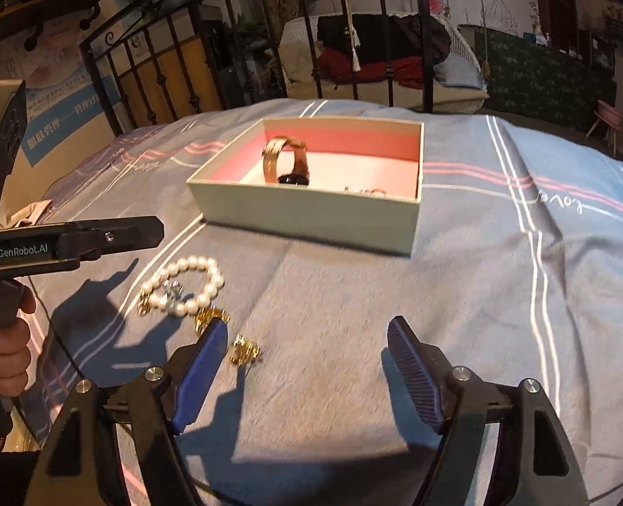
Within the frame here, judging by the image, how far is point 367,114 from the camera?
14.36 inches

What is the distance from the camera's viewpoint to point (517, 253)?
15.9 centimetres

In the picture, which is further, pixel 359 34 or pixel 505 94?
pixel 505 94

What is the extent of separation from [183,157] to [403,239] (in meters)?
0.34

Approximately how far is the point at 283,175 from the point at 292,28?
1613 millimetres

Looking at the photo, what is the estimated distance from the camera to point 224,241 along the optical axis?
0.734ft

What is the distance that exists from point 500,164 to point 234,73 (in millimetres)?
1472

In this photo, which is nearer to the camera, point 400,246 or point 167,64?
point 400,246

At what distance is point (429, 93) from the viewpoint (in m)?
0.67

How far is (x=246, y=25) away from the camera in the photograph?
150.5 cm

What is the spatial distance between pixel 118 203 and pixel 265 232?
0.877 ft

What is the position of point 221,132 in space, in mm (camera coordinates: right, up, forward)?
(-141, 189, 374)

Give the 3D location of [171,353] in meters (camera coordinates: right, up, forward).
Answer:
(-0.091, -0.066, 0.148)

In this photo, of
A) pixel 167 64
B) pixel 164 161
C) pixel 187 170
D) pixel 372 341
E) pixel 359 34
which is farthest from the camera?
pixel 359 34

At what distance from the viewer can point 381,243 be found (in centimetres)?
18.9

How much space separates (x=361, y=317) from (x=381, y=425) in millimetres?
66

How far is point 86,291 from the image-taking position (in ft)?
0.64

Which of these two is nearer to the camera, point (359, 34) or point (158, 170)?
point (158, 170)

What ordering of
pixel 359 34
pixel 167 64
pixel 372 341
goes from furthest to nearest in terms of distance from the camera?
pixel 359 34, pixel 167 64, pixel 372 341

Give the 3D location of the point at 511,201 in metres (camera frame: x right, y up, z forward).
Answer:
(0.200, 0.050, 0.208)

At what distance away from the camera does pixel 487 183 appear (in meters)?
0.23

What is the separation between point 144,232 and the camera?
12.6 centimetres

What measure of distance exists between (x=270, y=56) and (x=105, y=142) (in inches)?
35.50
